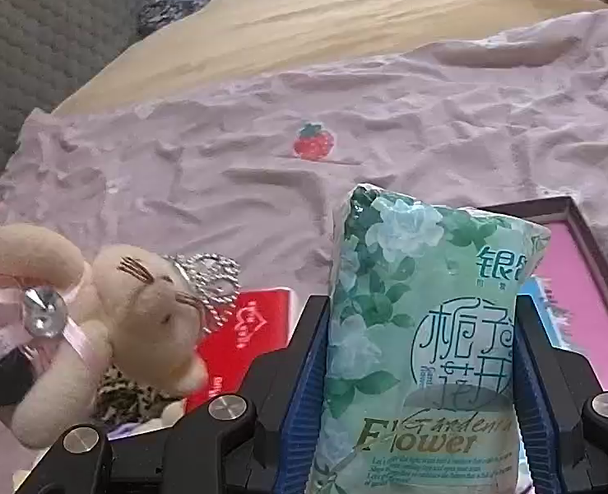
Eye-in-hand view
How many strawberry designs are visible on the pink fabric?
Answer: There is one strawberry design visible on the pink fabric.
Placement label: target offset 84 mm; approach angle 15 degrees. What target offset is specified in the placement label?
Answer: 84 mm
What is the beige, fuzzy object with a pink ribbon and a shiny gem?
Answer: It is a plush toy.
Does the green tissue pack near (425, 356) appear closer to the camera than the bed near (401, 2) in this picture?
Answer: yes
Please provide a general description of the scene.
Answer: A gripper holds a green floral packet above a wrinkled pink cloth. A beige plush toy lies on the left near a red item, and a dark-framed object with a pink interior is on the right. A yellowish surface extends behind the cloth.
